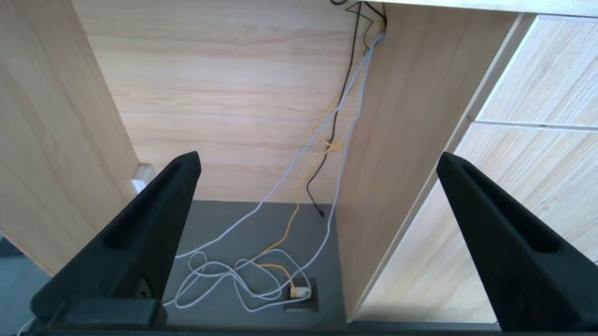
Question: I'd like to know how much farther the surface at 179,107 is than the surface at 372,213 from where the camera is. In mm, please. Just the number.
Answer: 166

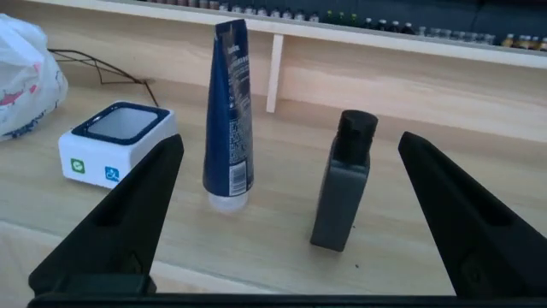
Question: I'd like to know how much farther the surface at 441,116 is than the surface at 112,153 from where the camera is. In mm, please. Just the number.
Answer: 279

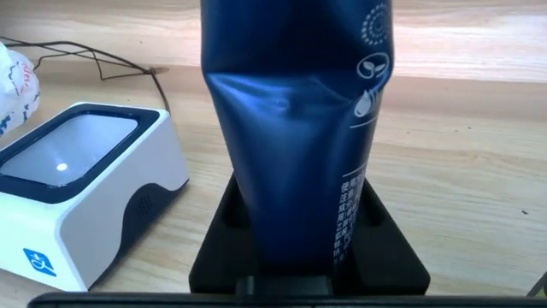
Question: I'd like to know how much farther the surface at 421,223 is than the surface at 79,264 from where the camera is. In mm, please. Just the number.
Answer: 43

